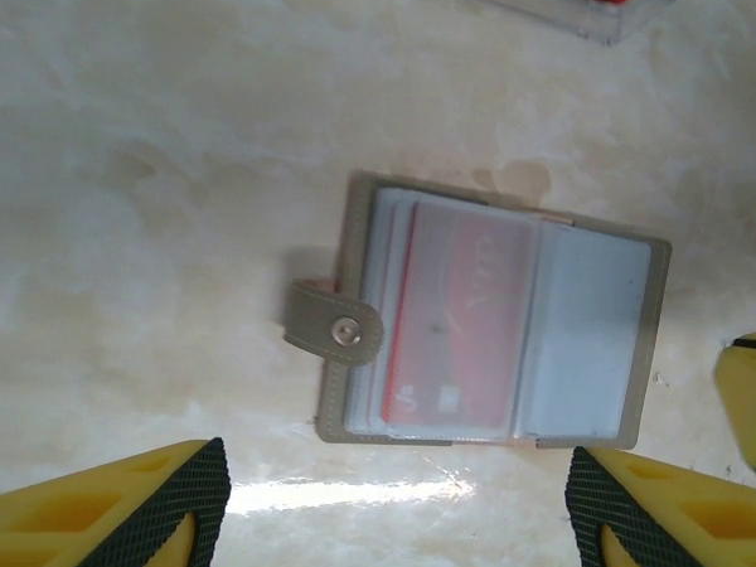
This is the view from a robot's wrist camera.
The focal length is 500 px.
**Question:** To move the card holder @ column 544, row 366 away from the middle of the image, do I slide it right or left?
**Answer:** right

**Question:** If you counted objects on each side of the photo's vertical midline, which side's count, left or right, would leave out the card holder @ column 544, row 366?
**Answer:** left

